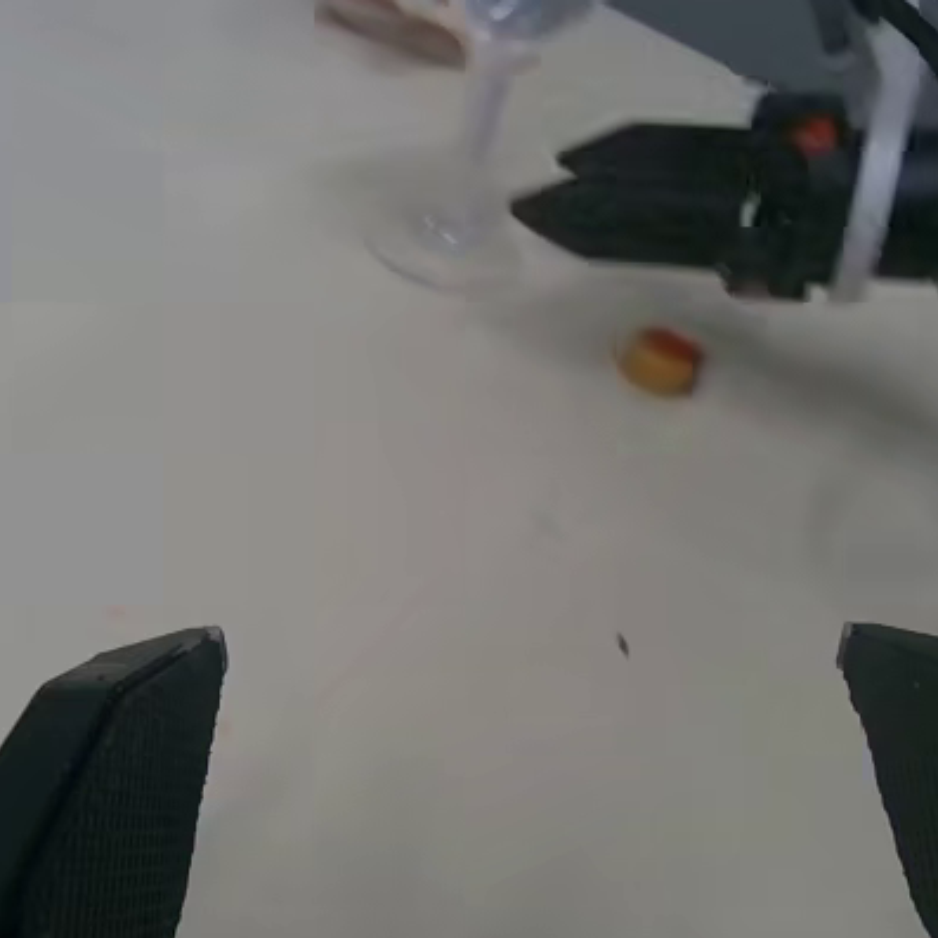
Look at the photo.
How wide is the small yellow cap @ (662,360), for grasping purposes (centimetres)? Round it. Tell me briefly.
The estimated width of the small yellow cap @ (662,360) is 3cm.
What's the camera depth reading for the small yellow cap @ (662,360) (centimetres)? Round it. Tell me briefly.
From the viewpoint of this photo, the small yellow cap @ (662,360) is 34cm away.
